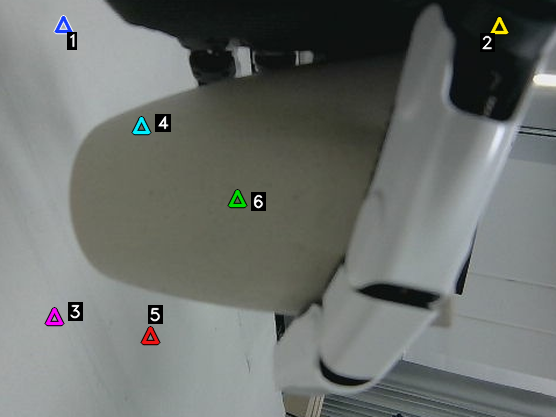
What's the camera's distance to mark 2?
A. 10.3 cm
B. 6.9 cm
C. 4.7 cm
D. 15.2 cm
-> B.
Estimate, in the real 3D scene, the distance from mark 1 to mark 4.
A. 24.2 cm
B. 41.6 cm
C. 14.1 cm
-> A.
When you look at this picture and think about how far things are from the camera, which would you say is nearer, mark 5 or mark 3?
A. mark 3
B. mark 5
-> A.
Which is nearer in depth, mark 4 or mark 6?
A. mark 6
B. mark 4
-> A.
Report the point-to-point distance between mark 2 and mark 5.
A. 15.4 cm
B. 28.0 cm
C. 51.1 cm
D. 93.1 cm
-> C.
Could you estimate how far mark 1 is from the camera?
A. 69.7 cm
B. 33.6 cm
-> B.
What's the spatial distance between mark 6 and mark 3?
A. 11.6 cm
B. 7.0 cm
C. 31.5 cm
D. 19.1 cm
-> C.
